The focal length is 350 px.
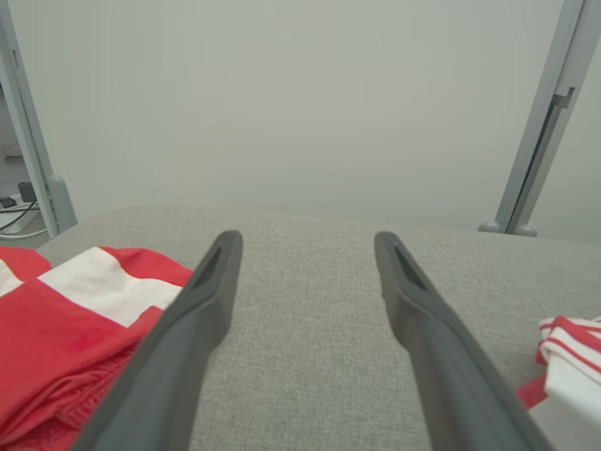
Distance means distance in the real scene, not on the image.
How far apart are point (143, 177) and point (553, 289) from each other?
2.480 feet

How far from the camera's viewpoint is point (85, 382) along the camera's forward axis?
0.171m

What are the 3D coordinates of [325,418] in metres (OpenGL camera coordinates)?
(0.014, -0.107, -0.194)

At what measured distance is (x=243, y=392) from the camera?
20.9 centimetres

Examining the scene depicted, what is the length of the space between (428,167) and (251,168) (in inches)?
13.69

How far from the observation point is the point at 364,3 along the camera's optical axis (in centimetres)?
53.7

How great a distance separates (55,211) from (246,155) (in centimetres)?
52.2

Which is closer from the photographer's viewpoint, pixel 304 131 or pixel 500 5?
pixel 500 5

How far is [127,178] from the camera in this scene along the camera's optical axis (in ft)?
2.558

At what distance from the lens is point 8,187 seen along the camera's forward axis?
4.140ft

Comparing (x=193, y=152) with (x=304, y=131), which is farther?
(x=193, y=152)

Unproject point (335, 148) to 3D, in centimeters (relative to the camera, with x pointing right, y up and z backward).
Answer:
(6.8, 14.7, -66.0)

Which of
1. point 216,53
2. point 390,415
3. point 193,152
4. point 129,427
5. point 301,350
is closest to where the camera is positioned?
point 129,427

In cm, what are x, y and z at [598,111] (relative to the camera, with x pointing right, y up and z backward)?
(50.3, 19.3, -54.5)

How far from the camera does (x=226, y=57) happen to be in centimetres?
61.6

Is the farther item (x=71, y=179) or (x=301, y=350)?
(x=71, y=179)

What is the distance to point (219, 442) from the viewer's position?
185 millimetres

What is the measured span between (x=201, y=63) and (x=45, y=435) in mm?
608

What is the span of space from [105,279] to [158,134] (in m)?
0.549

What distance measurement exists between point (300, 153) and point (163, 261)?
0.456 meters

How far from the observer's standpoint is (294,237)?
1.238 ft

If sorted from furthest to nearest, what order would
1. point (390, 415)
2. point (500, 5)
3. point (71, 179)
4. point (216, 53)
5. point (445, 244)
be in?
point (71, 179) > point (216, 53) > point (500, 5) > point (445, 244) > point (390, 415)

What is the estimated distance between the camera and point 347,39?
56.6 cm
